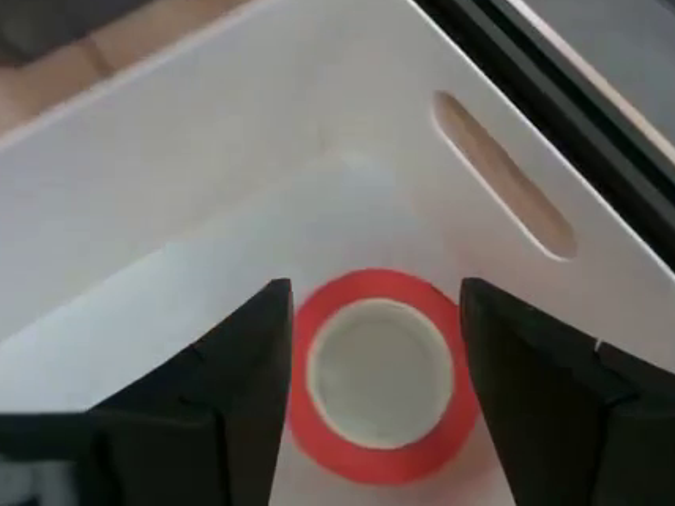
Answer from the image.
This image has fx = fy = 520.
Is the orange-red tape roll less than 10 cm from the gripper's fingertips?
Yes.
